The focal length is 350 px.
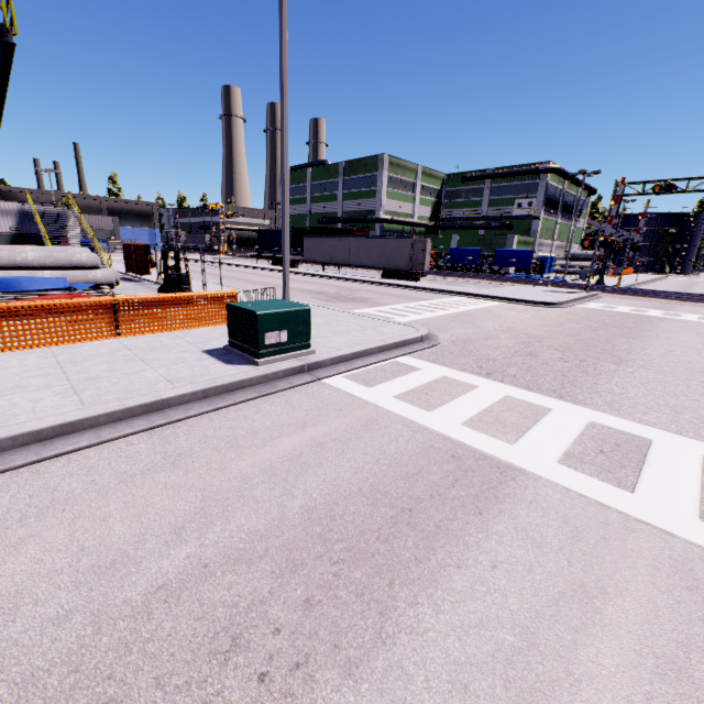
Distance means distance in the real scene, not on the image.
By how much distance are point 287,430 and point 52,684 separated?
3317 mm

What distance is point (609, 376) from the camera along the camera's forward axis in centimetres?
827

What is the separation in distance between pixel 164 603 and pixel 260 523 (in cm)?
98

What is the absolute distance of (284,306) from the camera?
759cm

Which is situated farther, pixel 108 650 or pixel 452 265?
pixel 452 265

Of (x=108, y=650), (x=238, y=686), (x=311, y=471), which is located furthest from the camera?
(x=311, y=471)

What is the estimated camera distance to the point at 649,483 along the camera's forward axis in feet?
14.3

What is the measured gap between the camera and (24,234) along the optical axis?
30.2 m

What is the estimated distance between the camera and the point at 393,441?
5.06 meters

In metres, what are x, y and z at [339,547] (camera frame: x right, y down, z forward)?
(-0.12, 1.79, 3.23)

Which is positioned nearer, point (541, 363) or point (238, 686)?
point (238, 686)

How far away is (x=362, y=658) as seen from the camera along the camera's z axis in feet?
7.76

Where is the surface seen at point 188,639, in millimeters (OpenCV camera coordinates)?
(-1128, 1987, 2432)

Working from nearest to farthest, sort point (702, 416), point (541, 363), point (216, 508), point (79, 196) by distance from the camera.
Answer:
point (216, 508) < point (702, 416) < point (541, 363) < point (79, 196)

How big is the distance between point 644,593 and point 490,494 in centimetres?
144

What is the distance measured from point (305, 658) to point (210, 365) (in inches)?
222

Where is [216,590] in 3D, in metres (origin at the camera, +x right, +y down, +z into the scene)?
(-1.08, 1.89, 2.79)

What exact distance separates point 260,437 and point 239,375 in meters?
1.86

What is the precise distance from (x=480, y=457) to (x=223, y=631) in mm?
3535

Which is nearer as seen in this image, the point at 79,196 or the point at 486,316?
the point at 486,316

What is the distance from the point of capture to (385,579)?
9.65 feet

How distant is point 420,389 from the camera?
6.99 metres

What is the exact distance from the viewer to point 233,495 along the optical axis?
3.84m
